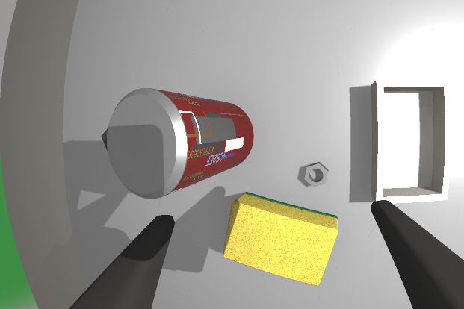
[request] How far forward until the jaws are level with the can at (x=174, y=140), in mm?
[reply] 48
[request] What's the left-right, up-down, front-back correction to get the jaws on the sponge at (x=280, y=238), in mm? Positive means right and down and forward.
[reply] +11, +103, +83
[request] What's the left-right separation from the fingertips to the tray at (x=411, y=140), in mm? Use signs: + is right.
[reply] +130
